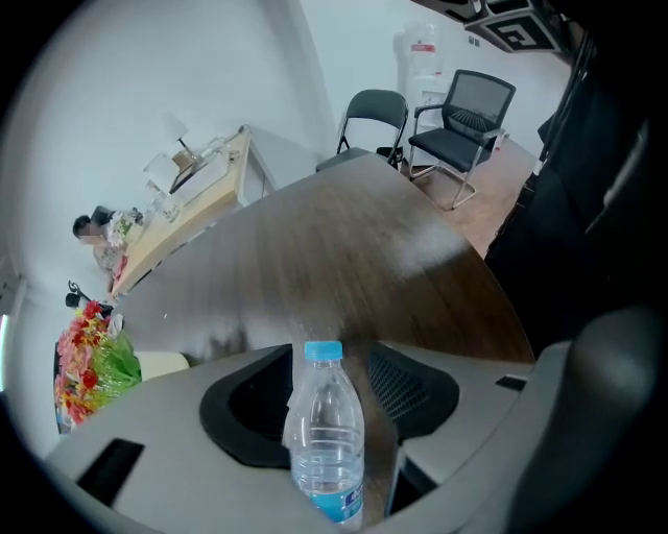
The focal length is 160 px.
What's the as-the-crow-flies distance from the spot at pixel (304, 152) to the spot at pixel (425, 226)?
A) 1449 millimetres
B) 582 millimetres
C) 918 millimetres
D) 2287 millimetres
A)
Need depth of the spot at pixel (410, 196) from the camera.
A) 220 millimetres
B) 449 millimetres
A)
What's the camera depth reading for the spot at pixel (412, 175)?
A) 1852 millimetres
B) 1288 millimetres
B)
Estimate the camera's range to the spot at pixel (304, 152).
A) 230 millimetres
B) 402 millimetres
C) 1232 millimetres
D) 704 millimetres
C)
